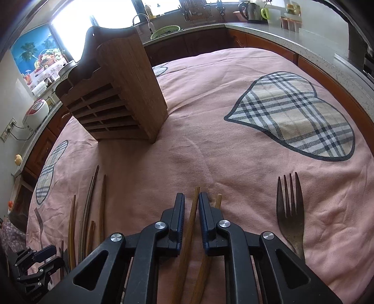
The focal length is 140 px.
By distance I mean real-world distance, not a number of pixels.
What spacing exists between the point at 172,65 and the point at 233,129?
29.2 cm

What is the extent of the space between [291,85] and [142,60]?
0.701 feet

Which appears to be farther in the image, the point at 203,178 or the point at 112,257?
the point at 203,178

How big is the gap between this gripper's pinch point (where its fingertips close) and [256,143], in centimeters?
8.3

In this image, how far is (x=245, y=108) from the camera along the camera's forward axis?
161mm

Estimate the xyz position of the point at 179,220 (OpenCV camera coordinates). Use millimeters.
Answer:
(-6, 36, 81)

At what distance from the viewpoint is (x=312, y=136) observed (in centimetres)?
11.1

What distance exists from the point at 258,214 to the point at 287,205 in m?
0.025

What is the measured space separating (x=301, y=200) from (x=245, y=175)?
5.6 cm

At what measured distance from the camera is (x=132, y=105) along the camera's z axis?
5.08 inches

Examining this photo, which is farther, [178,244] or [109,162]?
[109,162]

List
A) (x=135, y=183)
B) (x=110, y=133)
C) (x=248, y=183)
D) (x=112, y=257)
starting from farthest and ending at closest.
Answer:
(x=110, y=133) > (x=135, y=183) > (x=248, y=183) > (x=112, y=257)

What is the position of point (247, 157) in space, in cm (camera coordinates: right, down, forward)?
(5.2, -0.2, 12.5)

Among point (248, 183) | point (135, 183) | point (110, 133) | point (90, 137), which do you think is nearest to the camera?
point (248, 183)

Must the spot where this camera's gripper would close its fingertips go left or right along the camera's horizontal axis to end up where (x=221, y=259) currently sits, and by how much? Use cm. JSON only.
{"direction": "right", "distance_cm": 2.1}

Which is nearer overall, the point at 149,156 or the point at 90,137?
the point at 149,156

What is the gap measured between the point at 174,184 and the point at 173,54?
4.233 feet

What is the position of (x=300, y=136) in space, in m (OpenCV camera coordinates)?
(0.116, -0.025, 0.117)

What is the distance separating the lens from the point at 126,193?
138 millimetres

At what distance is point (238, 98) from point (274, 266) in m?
0.187

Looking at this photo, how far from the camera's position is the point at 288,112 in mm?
137

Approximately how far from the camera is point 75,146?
23.5 cm

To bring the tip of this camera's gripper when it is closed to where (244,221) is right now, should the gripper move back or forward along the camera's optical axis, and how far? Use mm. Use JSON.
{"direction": "back", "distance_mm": 34}

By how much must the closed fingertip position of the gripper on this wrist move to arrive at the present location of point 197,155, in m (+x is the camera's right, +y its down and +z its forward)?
(0.006, -0.041, 0.012)

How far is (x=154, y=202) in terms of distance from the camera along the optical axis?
125mm

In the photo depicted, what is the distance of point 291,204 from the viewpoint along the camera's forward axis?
0.089 meters

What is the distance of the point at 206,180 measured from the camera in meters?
0.124
